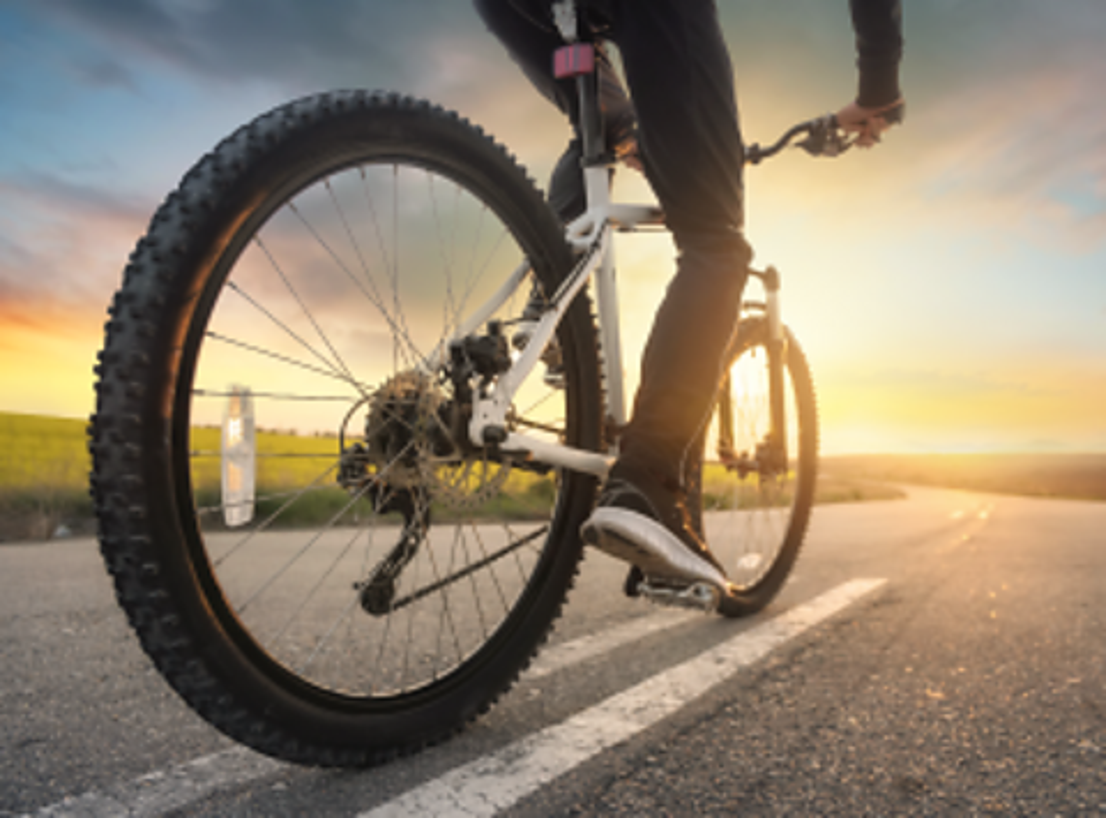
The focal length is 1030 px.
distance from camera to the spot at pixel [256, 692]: 1.2m
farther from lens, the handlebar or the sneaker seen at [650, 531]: the handlebar
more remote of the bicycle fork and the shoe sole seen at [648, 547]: the bicycle fork
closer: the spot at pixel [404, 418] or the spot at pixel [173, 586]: the spot at pixel [173, 586]
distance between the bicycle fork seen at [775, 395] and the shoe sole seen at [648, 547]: 0.9m
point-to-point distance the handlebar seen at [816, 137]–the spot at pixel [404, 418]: 1.1m
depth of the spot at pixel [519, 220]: 1.6m
